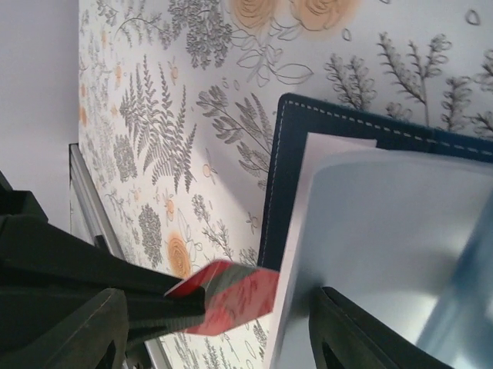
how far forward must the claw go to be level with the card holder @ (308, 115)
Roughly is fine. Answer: 5 centimeters
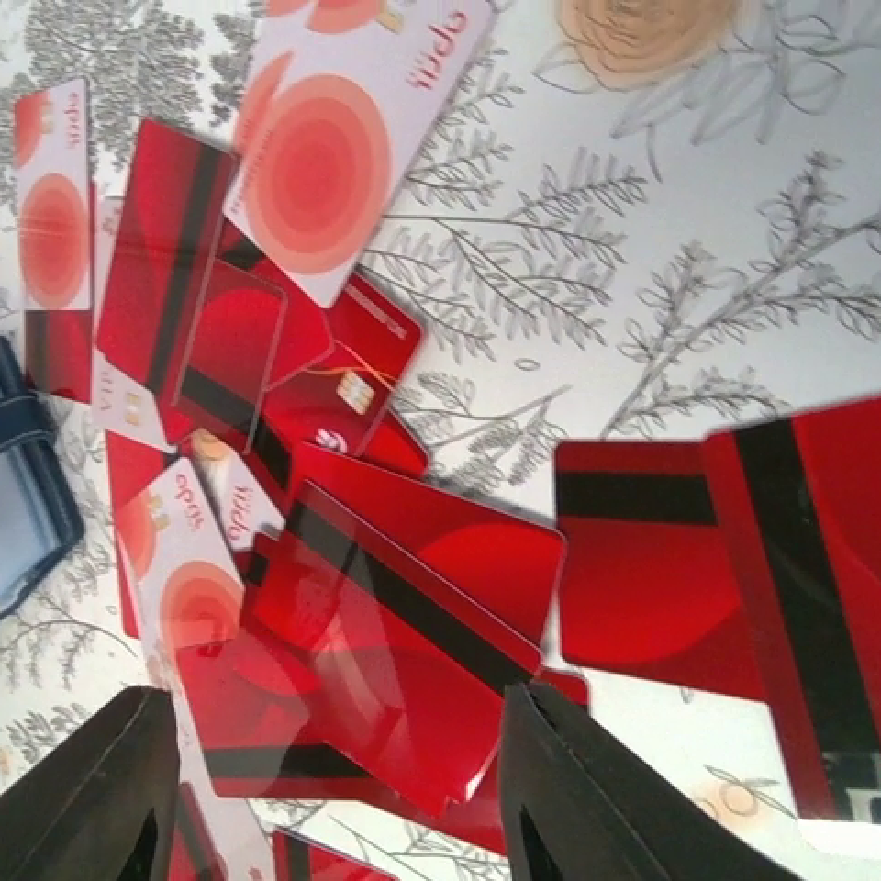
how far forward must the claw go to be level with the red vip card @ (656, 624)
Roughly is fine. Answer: 7 centimeters
